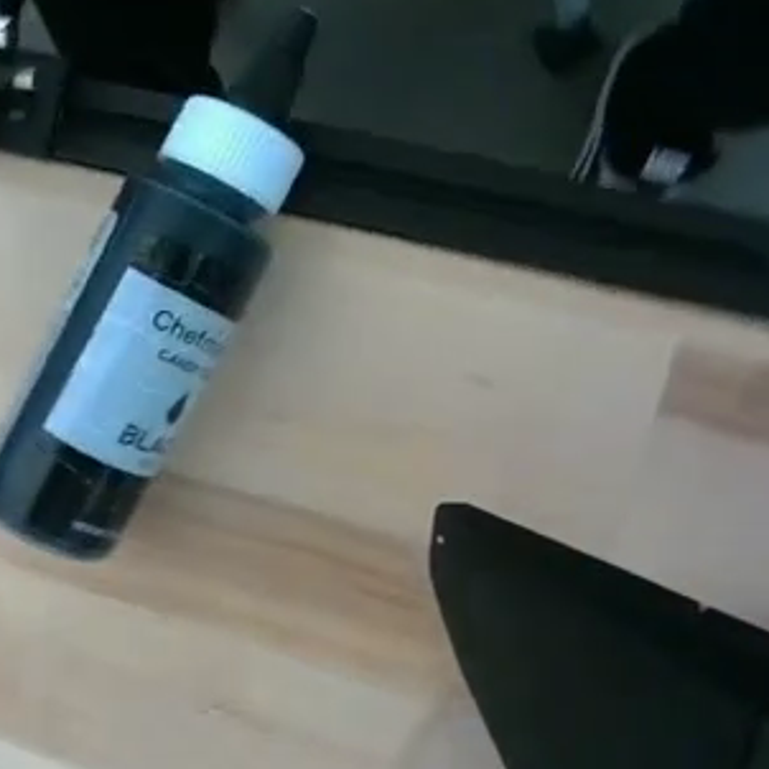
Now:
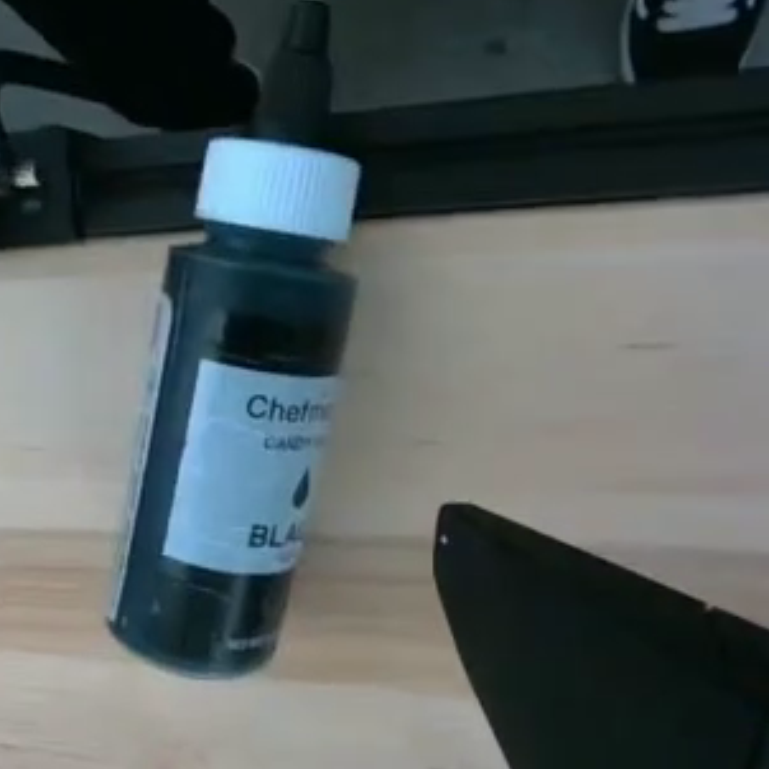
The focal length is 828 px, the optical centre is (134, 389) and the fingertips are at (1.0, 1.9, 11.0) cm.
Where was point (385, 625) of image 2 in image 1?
[201, 564]
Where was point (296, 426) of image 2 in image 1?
[190, 349]
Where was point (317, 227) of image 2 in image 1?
[257, 191]
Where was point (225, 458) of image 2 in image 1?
[122, 356]
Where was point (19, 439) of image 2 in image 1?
out of view
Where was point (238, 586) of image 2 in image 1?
[100, 475]
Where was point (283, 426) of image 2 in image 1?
[179, 345]
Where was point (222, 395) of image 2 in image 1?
[137, 301]
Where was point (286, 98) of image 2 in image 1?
[259, 85]
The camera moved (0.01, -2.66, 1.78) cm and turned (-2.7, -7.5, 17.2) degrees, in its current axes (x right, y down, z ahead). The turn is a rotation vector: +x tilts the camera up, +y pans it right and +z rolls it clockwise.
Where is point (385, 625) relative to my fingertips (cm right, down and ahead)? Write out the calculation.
Match in image 1: (201, 564)
Lens distortion: small
With the camera's turn undone = (201, 564) rotated by (2.7, 7.5, -17.2) degrees = (353, 483)
Shift in y = 483 - 625 = -142 px
Pixels from centre = 483 - 389 = 94 px
Depth = (focal length * move down - pixels from centre * move ahead) / shift = (828 * (-2.66) - 94 * 1.78) / (-142) = (-2202.48 - 167.32) / (-142) = -2369.8 / (-142) = 16.7 cm
Right of the camera = (x - centre x) * depth / focal length = (385 - 134) * 16.7 / 828 = 5.1 cm
Down from the camera = (y - centre y) * depth / focal length = (625 - 389) * 16.7 / 828 = 4.8 cm
From the fingertips = (right, down, depth) - fingertips = (5.1, 4.8, 16.7) - (1.0, 1.9, 11.0) = (4.1, 2.9, 5.7) cm
Between the fingers? no
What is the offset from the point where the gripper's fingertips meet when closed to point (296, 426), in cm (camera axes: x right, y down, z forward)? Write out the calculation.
Match in image 1: (190, 349)
Lens distortion: small
With the camera's turn undone = (190, 349) rotated by (2.7, 7.5, -17.2) degrees = (279, 278)
Shift in y = 278 - 426 = -148 px
Pixels from centre = 278 - 389 = -111 px
Depth = (focal length * move down - pixels from centre * move ahead) / shift = (828 * (-2.66) - (-111) * 1.78) / (-148) = (-2202.48 - (-197.58)) / (-148) = -2004.9 / (-148) = 13.5 cm
Right of the camera = (x - centre x) * depth / focal length = (296 - 134) * 13.5 / 828 = 2.6 cm
Down from the camera = (y - centre y) * depth / focal length = (426 - 389) * 13.5 / 828 = 0.6 cm
From the fingertips = (right, down, depth) - fingertips = (2.6, 0.6, 13.5) - (1.0, 1.9, 11.0) = (1.6, -1.3, 2.5) cm
Between the fingers? no
